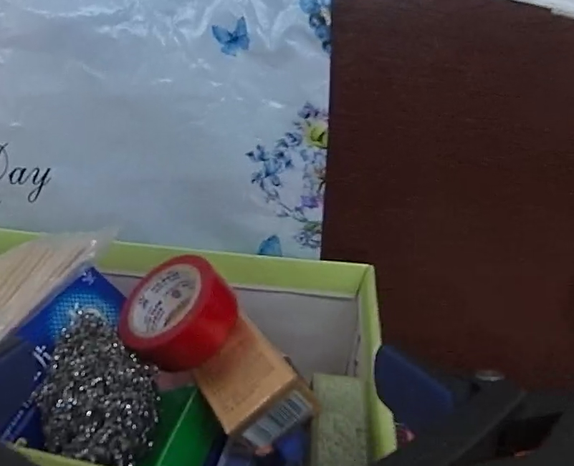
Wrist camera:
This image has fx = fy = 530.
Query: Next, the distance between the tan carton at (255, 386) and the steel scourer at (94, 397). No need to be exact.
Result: 6 centimetres
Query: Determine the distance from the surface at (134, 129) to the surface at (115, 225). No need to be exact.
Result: 6 centimetres
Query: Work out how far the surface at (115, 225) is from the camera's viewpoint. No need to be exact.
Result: 29 centimetres
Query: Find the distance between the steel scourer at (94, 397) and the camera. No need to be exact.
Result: 17 centimetres
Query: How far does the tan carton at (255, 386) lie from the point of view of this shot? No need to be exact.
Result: 18 centimetres
